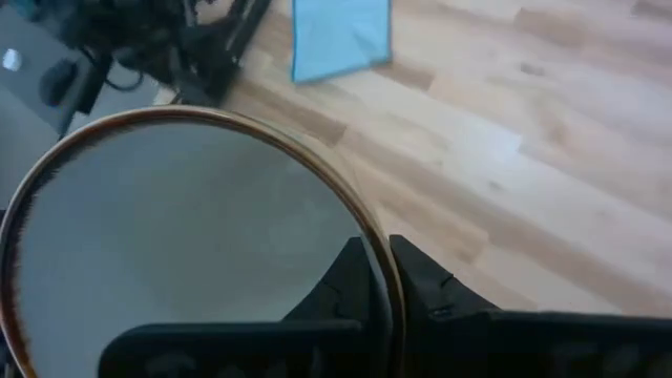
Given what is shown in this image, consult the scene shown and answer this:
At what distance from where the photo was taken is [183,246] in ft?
0.437

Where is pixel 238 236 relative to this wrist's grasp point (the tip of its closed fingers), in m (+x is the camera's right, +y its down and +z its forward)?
(-0.047, -0.001, 0.018)

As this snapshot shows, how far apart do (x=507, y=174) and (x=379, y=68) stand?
9.93 inches

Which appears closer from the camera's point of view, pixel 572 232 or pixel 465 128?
pixel 572 232

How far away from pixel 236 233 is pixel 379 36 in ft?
1.638

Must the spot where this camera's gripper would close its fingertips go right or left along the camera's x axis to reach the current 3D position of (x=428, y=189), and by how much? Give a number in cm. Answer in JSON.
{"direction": "right", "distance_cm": 11.8}

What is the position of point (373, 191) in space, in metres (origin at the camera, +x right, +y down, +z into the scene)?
(0.055, 0.002, 0.511)

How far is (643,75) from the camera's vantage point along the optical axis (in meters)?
0.389

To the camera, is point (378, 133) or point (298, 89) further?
point (298, 89)

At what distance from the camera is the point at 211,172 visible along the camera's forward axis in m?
0.117

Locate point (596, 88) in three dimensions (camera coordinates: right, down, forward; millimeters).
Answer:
(315, -123, 407)

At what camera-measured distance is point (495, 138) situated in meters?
0.449

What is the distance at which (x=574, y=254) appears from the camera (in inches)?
15.38

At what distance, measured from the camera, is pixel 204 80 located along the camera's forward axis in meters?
0.662

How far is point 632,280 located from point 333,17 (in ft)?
1.838

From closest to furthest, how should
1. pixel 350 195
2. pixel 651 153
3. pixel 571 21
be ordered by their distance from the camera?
pixel 350 195 < pixel 651 153 < pixel 571 21

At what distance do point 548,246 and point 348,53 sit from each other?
0.408 metres

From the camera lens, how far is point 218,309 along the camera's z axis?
0.442ft

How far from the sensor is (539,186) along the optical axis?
0.418 meters

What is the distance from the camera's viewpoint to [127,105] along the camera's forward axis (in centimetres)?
83.0

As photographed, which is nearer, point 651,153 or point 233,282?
point 233,282

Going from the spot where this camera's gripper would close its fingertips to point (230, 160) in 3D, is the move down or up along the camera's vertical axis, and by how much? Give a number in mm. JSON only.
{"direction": "up", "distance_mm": 29}

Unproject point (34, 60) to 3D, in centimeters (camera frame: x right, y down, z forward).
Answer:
(-85.9, -36.9, 95.5)

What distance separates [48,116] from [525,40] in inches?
42.92

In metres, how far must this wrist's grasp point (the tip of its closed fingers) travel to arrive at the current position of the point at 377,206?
0.400

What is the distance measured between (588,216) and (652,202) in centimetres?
6.1

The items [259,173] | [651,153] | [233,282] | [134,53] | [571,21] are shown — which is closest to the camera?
[259,173]
